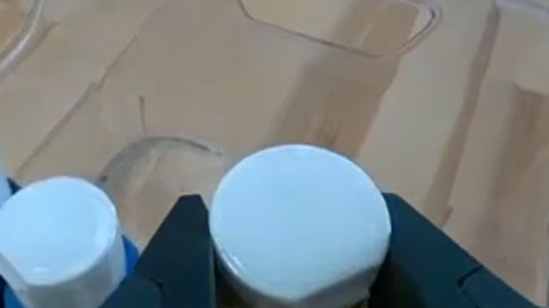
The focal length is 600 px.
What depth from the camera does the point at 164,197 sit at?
0.847 feet

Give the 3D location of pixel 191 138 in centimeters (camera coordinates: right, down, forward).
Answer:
(-3.9, -0.8, 28.0)

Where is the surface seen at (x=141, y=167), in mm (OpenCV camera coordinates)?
(-60, 6, 266)

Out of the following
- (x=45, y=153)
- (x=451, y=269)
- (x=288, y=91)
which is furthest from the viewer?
(x=288, y=91)

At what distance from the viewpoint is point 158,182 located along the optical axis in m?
0.26

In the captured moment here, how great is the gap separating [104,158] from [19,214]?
14.4 centimetres

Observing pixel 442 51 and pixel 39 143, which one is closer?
pixel 39 143

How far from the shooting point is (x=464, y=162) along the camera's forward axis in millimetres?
288

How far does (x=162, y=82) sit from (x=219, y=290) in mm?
222

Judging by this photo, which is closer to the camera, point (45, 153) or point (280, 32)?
point (45, 153)

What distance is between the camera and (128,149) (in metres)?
0.27

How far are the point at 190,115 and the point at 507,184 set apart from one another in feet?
0.49

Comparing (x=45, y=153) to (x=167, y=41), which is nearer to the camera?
(x=45, y=153)

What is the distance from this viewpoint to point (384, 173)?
279mm

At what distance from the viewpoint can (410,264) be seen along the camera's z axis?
0.08 m

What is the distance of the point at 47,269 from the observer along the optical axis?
0.12m

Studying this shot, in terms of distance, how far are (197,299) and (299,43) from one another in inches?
10.71

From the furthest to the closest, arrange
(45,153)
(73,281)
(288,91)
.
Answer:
1. (288,91)
2. (45,153)
3. (73,281)

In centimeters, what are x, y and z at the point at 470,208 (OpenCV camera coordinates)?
(8.5, 2.4, 27.1)

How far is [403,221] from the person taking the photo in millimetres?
95

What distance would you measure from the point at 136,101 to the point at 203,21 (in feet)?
0.23

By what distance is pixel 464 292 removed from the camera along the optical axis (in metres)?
0.07

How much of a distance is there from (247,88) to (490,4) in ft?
0.55
